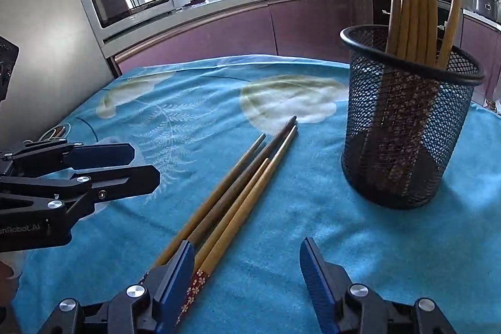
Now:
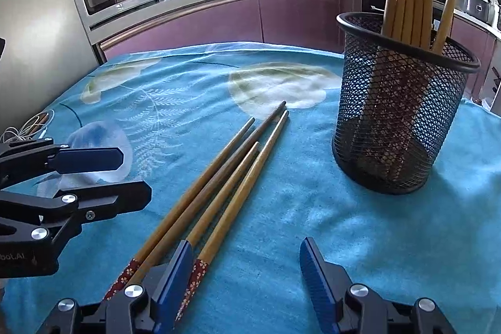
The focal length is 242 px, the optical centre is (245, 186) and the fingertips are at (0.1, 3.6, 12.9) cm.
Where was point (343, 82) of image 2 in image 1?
[350, 97]
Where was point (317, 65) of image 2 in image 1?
[327, 76]
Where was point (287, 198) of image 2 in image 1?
[295, 215]
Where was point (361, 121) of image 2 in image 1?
[369, 134]
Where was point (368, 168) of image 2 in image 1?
[377, 184]
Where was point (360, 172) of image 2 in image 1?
[369, 188]
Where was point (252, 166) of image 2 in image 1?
[259, 179]
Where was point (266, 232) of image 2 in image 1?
[273, 248]
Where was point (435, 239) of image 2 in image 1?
[443, 254]
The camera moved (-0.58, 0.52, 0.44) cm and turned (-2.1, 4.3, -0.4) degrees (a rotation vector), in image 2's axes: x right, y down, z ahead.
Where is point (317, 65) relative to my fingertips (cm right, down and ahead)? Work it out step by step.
In image 1: (327, 76)
Lens distortion: too large to triangulate
Depth by eye ~ 26.5 cm
Right of the camera ~ 8.9 cm
Down from the camera ~ -15.1 cm
Offset = (right, down, depth) - fingertips = (8.9, -15.1, 26.5) - (0.1, 3.6, 12.9) = (8.8, -18.7, 13.6) cm
Is that point where the fingertips would close? no
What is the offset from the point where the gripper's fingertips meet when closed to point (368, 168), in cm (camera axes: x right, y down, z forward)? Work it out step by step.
In image 1: (377, 184)
Lens distortion: noticeable, but triangulation still works here
Without the rotation = (377, 184) rotated by (2.1, -4.3, 0.4) degrees = (354, 176)
Disparity in x = 354 - 368 = -14 px
Pixels from centre = 354 - 245 = 109 px
Depth = (focal length * move right - pixels from centre * move ahead) / disparity = (242 * (-0.58) - 109 * 0.44) / (-14) = (-140.36 - 47.96) / (-14) = -188.32 / (-14) = 13.5 cm
Right of the camera ~ 7.6 cm
Down from the camera ~ -1.0 cm
Offset = (right, down, depth) - fingertips = (7.6, -1.0, 13.5) - (0.1, 3.6, 12.9) = (7.5, -4.6, 0.6) cm
Is that point where the fingertips would close? no
